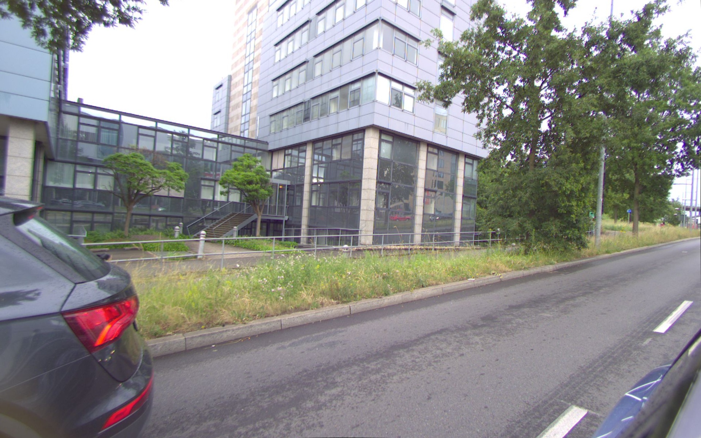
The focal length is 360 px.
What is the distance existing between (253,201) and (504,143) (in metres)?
19.1

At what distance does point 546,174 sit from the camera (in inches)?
469

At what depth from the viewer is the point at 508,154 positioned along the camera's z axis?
15510 millimetres

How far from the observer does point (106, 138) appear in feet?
89.7

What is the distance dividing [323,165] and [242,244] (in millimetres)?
9020

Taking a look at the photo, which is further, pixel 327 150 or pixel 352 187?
pixel 327 150

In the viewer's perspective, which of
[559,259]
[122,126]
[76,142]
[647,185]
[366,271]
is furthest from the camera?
[122,126]

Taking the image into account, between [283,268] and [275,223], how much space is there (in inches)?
1192

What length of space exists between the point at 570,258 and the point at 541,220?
1551 millimetres

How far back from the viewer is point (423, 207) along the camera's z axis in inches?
1077

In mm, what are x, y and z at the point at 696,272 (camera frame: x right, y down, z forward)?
(9875, 1564, 10200)

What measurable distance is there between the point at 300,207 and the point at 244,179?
18.8 ft

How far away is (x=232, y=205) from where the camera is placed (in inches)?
1312

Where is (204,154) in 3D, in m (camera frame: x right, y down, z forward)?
(-13.73, -5.63, 35.12)

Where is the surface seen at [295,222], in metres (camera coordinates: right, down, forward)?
(-4.39, 0.62, 31.51)

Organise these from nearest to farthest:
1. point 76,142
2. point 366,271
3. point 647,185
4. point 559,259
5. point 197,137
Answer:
point 366,271
point 559,259
point 647,185
point 76,142
point 197,137

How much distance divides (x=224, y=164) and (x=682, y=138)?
32.8m

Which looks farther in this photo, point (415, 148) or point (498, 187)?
point (415, 148)

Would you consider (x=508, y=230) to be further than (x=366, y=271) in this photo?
Yes

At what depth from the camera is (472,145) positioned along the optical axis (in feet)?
98.9

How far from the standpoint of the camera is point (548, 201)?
1212 centimetres

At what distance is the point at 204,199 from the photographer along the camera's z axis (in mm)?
31839

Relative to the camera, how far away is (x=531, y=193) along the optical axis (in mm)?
13539
